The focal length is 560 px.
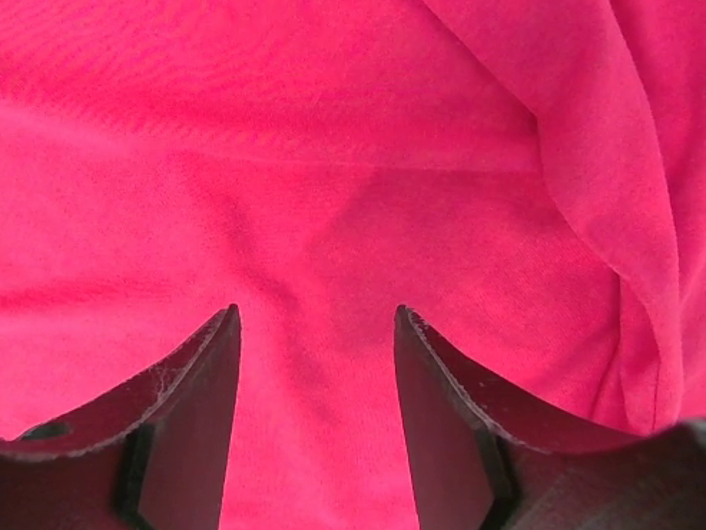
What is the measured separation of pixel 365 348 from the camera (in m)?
0.200

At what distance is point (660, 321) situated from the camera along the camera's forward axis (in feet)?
0.567

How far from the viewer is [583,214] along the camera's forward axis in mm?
173

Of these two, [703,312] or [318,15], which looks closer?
[318,15]

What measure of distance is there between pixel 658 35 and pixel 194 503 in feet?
0.555

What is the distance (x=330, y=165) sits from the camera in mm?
171

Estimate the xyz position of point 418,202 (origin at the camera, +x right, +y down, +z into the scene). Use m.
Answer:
(0.021, -0.020, 0.179)

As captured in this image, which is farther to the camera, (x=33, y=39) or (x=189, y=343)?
(x=33, y=39)

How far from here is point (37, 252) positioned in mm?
176

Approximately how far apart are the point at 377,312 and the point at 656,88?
4.33 inches

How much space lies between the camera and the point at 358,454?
22.0 cm

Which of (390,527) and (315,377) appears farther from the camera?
(390,527)

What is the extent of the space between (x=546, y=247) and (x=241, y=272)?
0.332 feet

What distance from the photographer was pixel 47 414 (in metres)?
0.203

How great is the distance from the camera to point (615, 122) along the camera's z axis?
16.7 centimetres

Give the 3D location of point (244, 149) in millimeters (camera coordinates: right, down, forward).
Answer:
(-33, -34, 165)

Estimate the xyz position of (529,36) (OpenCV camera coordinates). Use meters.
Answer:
(0.049, -0.064, 0.155)

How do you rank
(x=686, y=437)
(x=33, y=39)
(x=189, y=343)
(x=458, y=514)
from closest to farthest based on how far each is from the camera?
(x=686, y=437) < (x=458, y=514) < (x=189, y=343) < (x=33, y=39)

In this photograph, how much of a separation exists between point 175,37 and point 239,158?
3.8 cm

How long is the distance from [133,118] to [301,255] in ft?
0.217

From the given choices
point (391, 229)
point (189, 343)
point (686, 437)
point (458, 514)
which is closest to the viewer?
point (686, 437)

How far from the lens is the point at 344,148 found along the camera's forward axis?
0.550 feet

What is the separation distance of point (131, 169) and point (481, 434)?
0.441 ft
